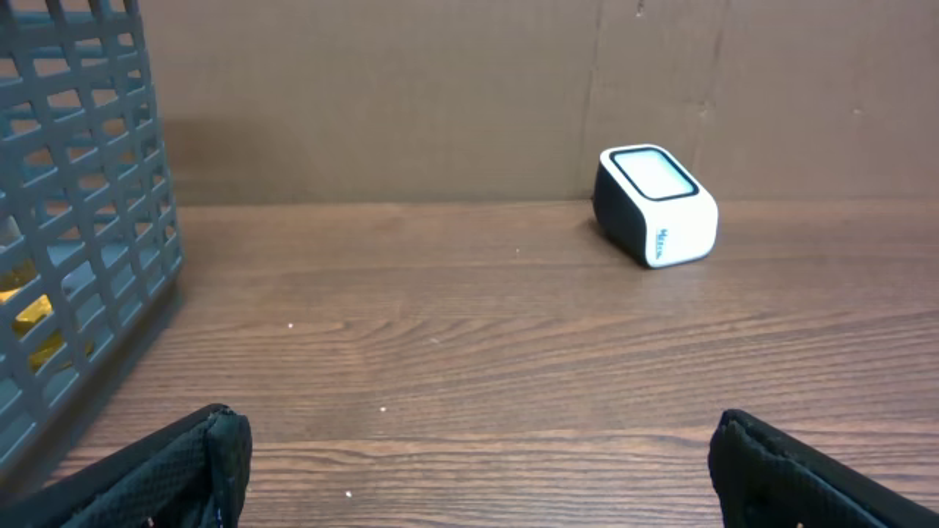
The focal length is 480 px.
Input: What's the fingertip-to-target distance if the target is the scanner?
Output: Distance is 41.6 cm.
